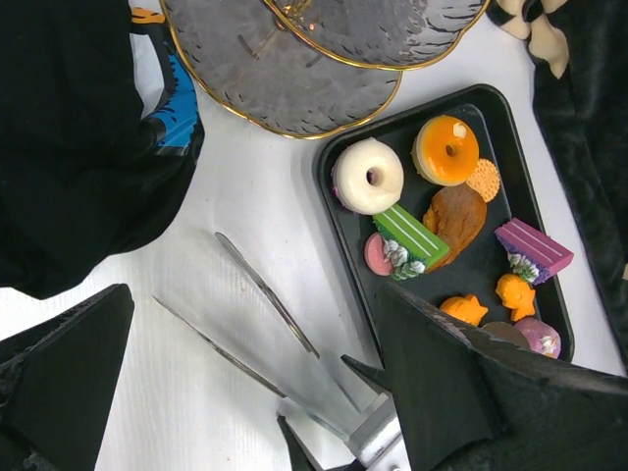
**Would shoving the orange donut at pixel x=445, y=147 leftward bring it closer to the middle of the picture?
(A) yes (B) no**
(A) yes

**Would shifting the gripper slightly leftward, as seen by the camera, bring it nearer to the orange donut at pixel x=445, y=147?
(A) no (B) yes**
(A) no

